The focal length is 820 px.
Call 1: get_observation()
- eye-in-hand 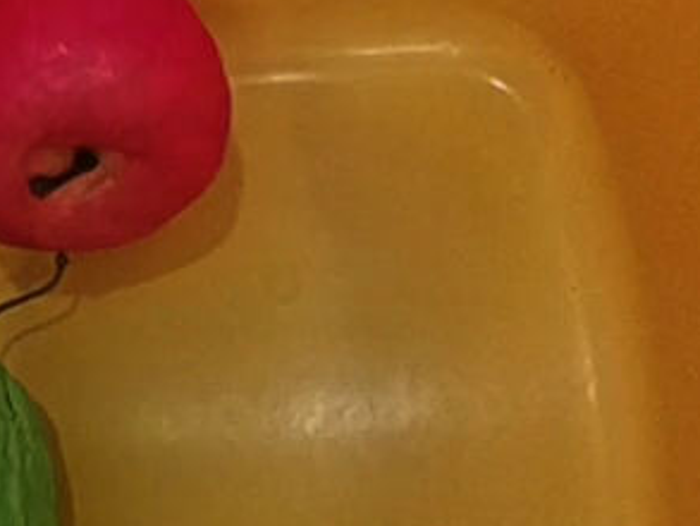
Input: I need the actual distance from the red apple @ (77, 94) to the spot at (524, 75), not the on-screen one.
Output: Somewhere around 0.133 m.
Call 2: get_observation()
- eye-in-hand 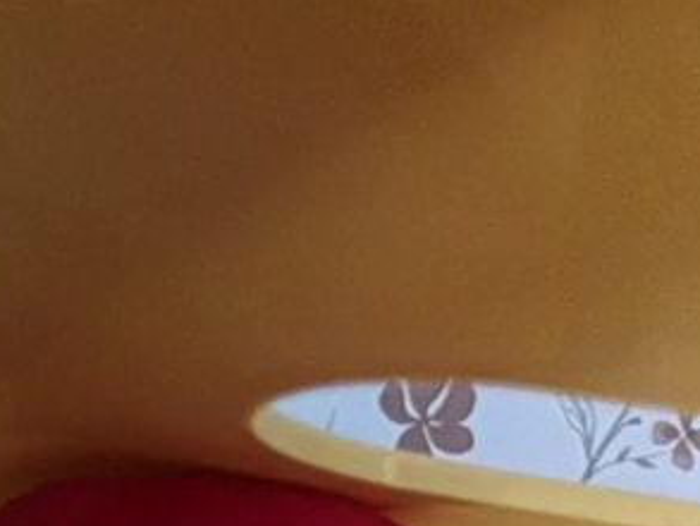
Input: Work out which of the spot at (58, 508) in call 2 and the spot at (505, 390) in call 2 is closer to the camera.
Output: The spot at (58, 508) in call 2 is the nearer one.
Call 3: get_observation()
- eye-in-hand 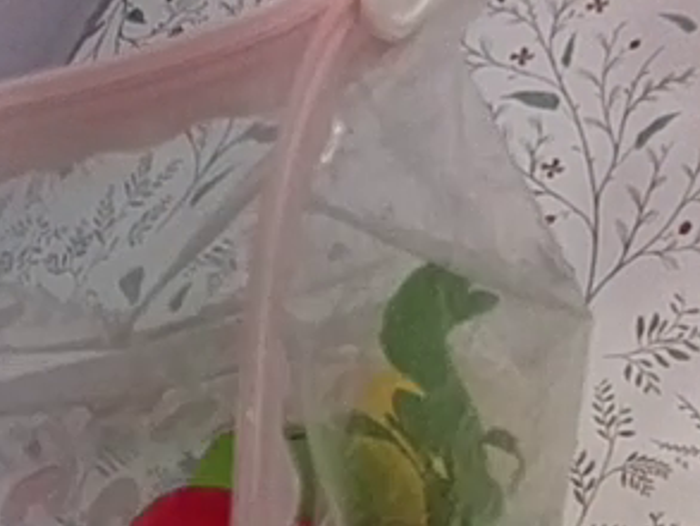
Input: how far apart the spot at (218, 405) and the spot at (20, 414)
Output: 0.142 m or so.
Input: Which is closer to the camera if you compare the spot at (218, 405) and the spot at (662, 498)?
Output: Should be the spot at (662, 498).
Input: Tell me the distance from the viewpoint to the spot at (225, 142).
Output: 0.530 m.
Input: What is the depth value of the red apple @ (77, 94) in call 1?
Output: 0.157 m, roughly.
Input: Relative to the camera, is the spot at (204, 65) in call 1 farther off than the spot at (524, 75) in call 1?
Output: Nope.
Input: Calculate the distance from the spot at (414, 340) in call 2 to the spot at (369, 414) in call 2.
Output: approx 0.014 m
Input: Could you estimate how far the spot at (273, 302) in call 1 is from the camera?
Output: 0.212 m or so.
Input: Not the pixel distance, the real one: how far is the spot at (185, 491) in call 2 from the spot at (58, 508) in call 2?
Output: 0.014 m or so.
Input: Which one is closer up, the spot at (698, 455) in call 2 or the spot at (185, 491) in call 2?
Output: It looks like the spot at (185, 491) in call 2 is nearer.
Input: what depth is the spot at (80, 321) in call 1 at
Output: The depth is 0.207 m.
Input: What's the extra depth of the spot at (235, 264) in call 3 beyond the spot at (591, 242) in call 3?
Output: 0.070 m, approximately.
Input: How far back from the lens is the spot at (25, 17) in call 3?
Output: That's 0.644 m.
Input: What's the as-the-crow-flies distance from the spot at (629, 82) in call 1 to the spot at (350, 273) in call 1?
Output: About 0.089 m.
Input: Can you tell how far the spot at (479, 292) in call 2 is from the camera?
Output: Maybe 0.134 m.
